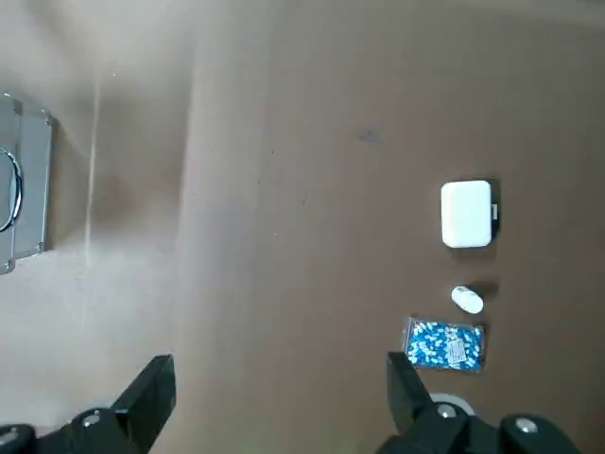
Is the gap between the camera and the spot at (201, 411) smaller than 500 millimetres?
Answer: no
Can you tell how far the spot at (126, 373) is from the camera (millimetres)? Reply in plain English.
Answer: That's 673 millimetres.
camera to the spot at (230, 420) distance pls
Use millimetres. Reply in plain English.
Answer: About 678 millimetres from the camera.
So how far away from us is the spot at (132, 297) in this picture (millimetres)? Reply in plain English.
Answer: I'd say 658 millimetres.
